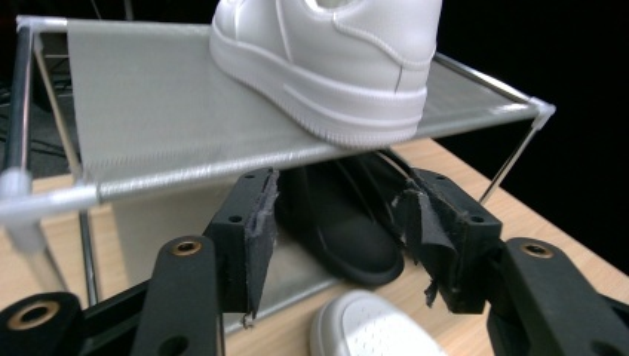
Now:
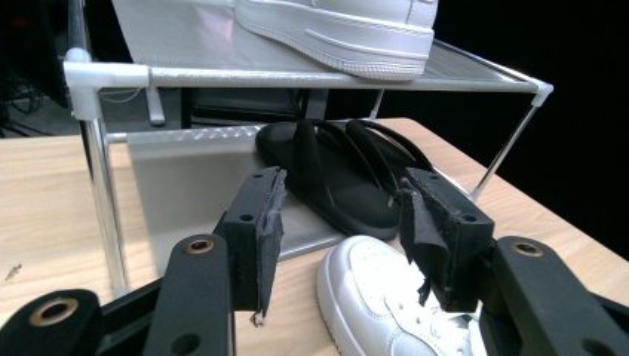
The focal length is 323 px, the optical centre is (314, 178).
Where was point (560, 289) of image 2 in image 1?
on the gripper
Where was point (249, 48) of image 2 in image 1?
[223, 106]
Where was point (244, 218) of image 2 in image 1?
on the gripper
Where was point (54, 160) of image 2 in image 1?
hidden
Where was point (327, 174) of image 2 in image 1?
[318, 208]
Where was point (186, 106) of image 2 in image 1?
hidden
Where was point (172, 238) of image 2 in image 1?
hidden
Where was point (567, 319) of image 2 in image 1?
on the gripper
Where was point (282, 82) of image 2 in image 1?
[258, 168]
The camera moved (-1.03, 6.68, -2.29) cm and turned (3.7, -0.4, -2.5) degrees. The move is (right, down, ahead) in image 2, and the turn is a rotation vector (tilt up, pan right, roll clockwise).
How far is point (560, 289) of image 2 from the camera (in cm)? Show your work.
Same point in image 1: it moves with the camera, so can't triangulate
Depth: about 5.7 cm
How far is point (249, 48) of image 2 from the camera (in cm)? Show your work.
Same point in image 1: (223, 106)
Lens distortion: small
Corrected for the turn = (223, 106) rotated by (-3.7, 0.4, 2.5) degrees = (229, 124)
Disparity in y = 124 - 48 = 76 px
Pixels from centre = 124 - 178 = -54 px
Depth = (focal length * move down - pixels from centre * move ahead) / disparity = (323 * 6.68 - (-54) * (-2.29)) / 76 = (2157.64 - 123.66) / 76 = 2033.98 / 76 = 26.8 cm
